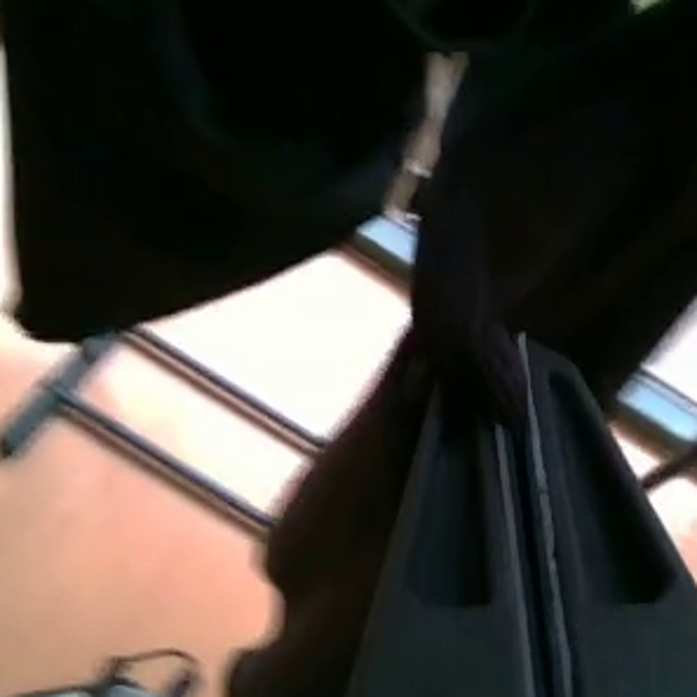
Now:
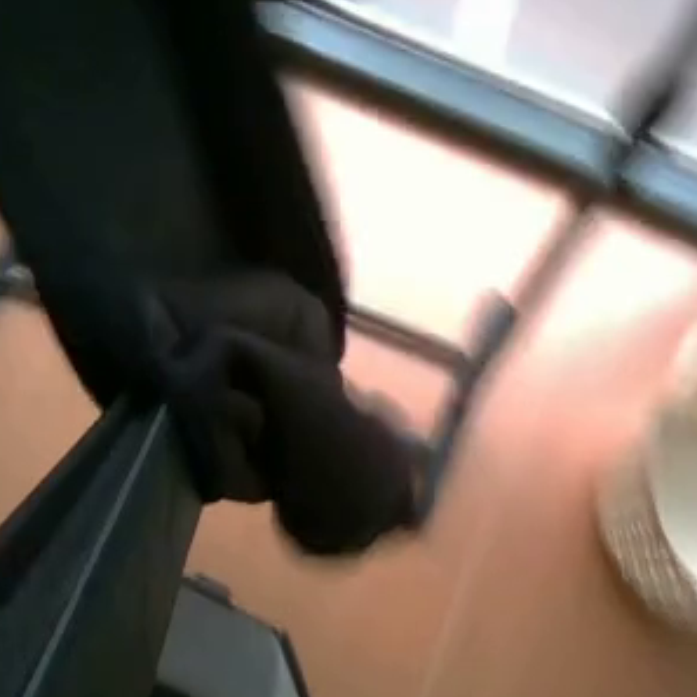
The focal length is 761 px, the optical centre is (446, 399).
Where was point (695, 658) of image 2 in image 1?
out of view
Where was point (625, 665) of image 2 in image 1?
out of view
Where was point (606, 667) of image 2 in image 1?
out of view
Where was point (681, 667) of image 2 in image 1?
out of view
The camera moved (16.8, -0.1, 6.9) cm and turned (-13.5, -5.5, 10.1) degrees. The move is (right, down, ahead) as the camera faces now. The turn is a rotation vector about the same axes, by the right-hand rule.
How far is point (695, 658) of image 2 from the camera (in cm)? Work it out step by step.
Match in image 1: out of view, so can't triangulate
Depth by eye ≈ 113.8 cm
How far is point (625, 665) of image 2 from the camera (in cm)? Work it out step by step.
Match in image 1: out of view, so can't triangulate
Depth by eye ≈ 112.2 cm
